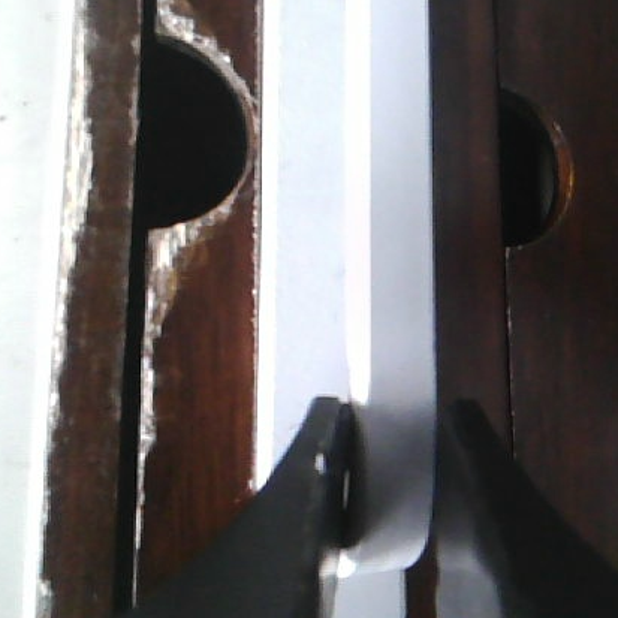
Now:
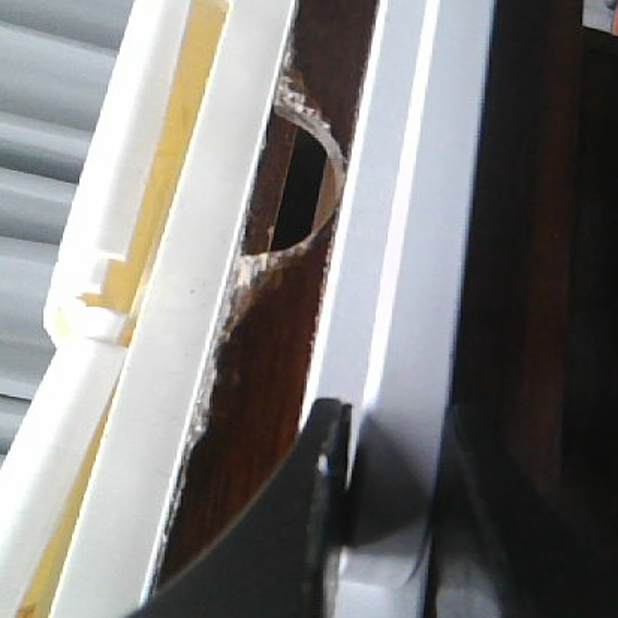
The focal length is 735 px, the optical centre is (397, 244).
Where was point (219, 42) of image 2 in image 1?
out of view
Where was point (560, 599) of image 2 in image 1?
on the gripper
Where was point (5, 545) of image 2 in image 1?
out of view
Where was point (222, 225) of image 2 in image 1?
out of view
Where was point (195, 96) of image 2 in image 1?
out of view
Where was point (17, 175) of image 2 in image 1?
out of view
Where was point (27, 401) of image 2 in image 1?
out of view
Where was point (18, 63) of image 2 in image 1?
out of view
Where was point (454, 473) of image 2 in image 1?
on the gripper
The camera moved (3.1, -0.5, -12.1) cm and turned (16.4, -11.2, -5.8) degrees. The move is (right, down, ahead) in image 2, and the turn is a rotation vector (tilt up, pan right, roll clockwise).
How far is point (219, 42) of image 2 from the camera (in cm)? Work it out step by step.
In image 1: out of view, so can't triangulate
Estimated depth ≈ 32.4 cm
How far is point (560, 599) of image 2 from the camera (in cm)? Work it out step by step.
In image 1: it moves with the camera, so can't triangulate
Estimated depth ≈ 6.5 cm
